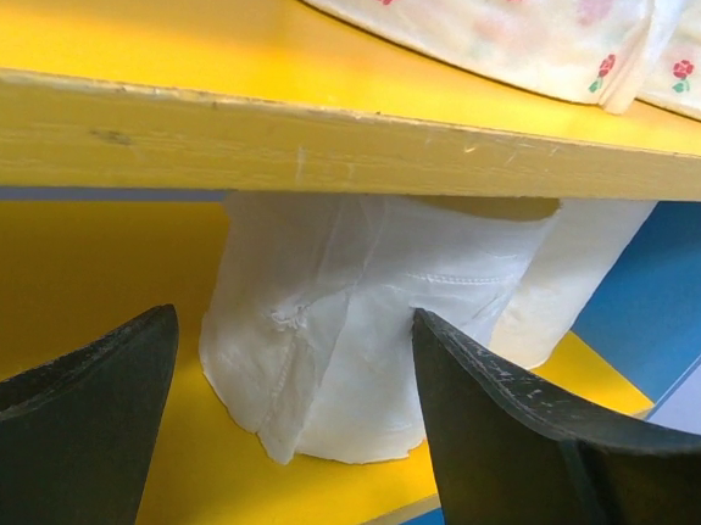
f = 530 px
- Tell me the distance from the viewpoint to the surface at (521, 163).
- Approximately 9.2 centimeters
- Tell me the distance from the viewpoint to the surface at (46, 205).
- Approximately 24.9 centimeters
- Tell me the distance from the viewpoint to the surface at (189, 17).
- Approximately 8.3 centimeters
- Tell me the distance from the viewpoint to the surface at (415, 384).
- Approximately 16.5 centimeters
